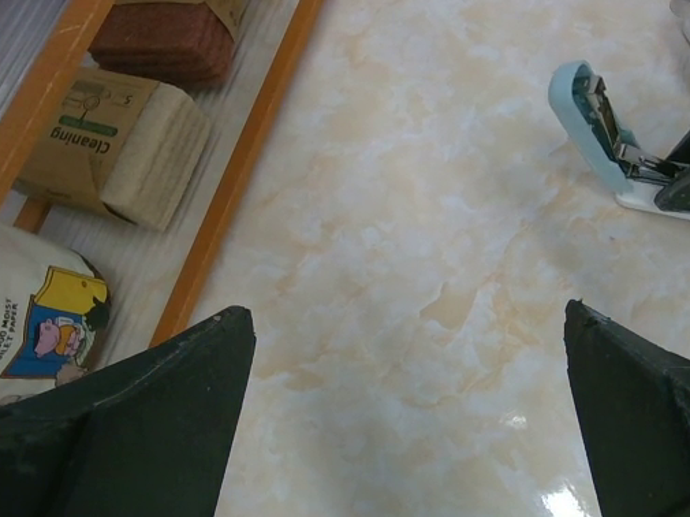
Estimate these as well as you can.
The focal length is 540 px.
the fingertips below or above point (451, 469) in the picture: Above.
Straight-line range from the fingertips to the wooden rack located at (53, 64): 27 centimeters.
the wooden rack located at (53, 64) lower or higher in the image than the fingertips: Higher.
